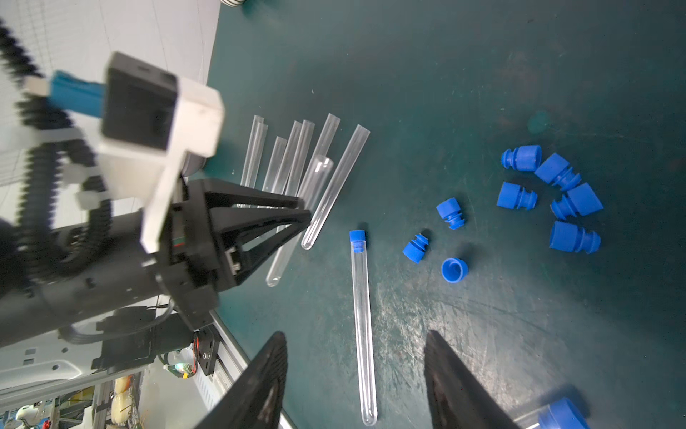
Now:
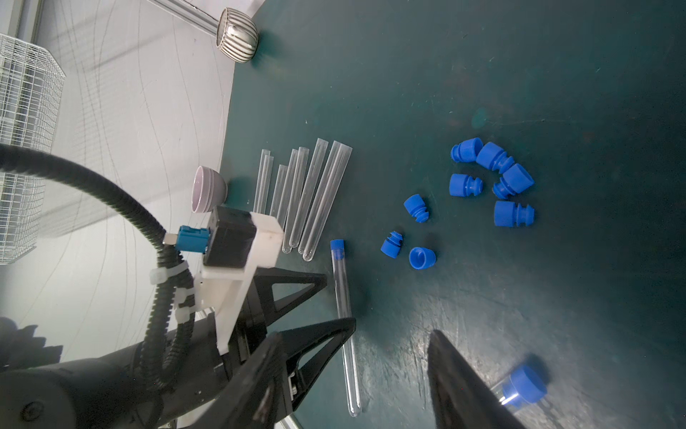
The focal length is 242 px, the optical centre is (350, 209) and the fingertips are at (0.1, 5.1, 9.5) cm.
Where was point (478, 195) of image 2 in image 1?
[530, 210]
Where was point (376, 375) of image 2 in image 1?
[382, 381]
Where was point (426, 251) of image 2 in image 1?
[461, 263]
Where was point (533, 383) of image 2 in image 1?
[577, 419]
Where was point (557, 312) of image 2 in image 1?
[609, 349]
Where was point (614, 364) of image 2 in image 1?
[670, 410]
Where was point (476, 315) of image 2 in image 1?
[510, 337]
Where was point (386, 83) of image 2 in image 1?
[420, 61]
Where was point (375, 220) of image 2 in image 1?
[396, 218]
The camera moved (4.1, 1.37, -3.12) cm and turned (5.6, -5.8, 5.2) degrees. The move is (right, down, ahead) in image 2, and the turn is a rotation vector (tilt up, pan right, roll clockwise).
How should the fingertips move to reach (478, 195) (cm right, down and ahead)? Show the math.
Match in image 1: (530, 210)
Lens distortion: small
Without the rotation = (530, 210) rotated by (-5.6, 5.8, -5.2) degrees = (572, 216)
Parallax in x = 572 - 478 = 94 px
Pixels from centre = 572 - 350 = 222 px
Depth = (focal length * move right - pixels from centre * move ahead) / parallax = (242 * 4.1 - 222 * (-3.12)) / 94 = (992.2 - (-692.64)) / 94 = 1684.84 / 94 = 17.9 cm
Right of the camera = (x - centre x) * depth / focal length = (478 - 350) * 17.9 / 242 = 9.5 cm
Down from the camera = (y - centre y) * depth / focal length = (195 - 209) * 17.9 / 242 = -1.0 cm
From the fingertips = (right, down, depth) - fingertips = (9.5, -1.0, 17.9) - (0.1, 5.1, 9.5) = (9.4, -6.1, 8.4) cm
Between the fingers? no
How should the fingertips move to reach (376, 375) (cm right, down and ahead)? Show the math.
Match in image 1: (382, 381)
Lens distortion: small
Without the rotation = (382, 381) rotated by (-5.6, 5.8, -5.2) degrees = (429, 419)
Parallax in x = 429 - 376 = 53 px
Pixels from centre = 429 - 350 = 79 px
Depth = (focal length * move right - pixels from centre * move ahead) / parallax = (242 * 4.1 - 79 * (-3.12)) / 53 = (992.2 - (-246.48)) / 53 = 1238.68 / 53 = 23.4 cm
Right of the camera: about 2.5 cm
Down from the camera: about 15.1 cm
From the fingertips = (right, down, depth) - fingertips = (2.5, 15.1, 23.4) - (0.1, 5.1, 9.5) = (2.4, 10.0, 13.9) cm
Between the fingers? no
